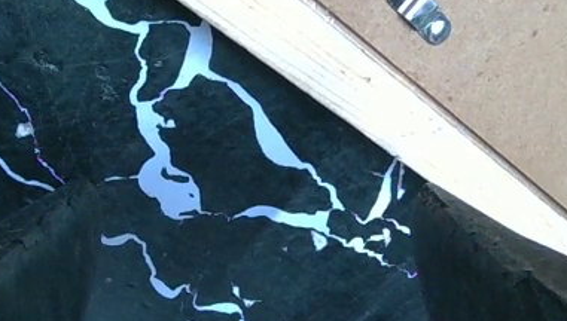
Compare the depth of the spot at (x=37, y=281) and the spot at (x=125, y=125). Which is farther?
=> The spot at (x=125, y=125)
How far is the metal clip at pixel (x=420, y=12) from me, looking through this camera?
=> About 15.3 centimetres
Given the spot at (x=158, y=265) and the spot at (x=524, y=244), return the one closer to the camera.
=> The spot at (x=524, y=244)
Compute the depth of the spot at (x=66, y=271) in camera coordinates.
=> About 12.5 centimetres
